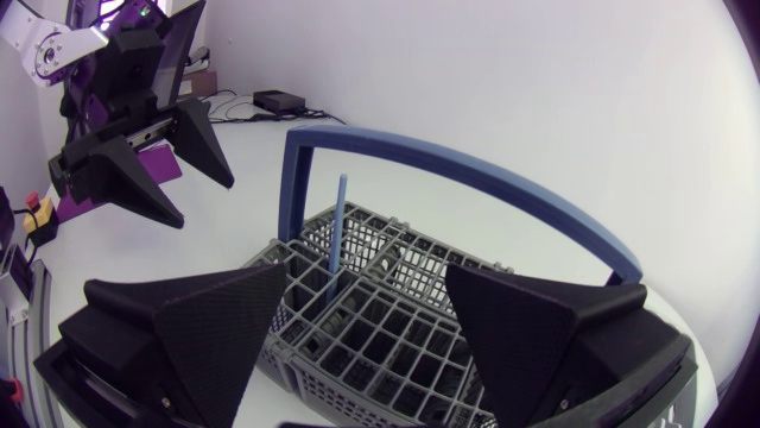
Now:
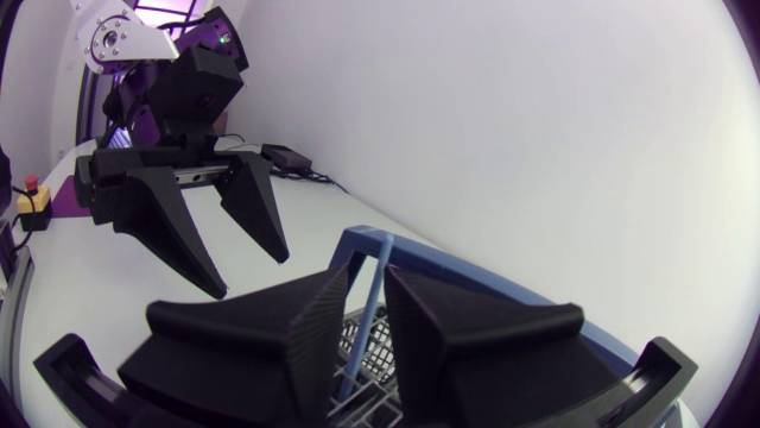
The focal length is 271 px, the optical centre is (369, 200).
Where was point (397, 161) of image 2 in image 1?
[389, 85]
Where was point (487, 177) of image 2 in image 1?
[483, 92]
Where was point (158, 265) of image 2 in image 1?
[161, 233]
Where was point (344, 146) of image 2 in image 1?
[335, 79]
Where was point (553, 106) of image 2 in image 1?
[545, 16]
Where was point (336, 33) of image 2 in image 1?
out of view
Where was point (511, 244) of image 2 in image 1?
[515, 159]
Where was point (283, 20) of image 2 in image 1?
out of view
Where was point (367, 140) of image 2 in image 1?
[357, 69]
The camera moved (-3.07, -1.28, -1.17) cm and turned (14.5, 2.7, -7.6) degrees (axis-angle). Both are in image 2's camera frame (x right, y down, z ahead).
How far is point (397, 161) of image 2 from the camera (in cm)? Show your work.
Same point in image 1: (389, 85)
Lens distortion: too large to triangulate
Estimated depth ≈ 81.0 cm
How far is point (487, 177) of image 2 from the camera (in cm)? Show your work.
Same point in image 1: (483, 92)
Lens distortion: too large to triangulate
Estimated depth ≈ 62.6 cm
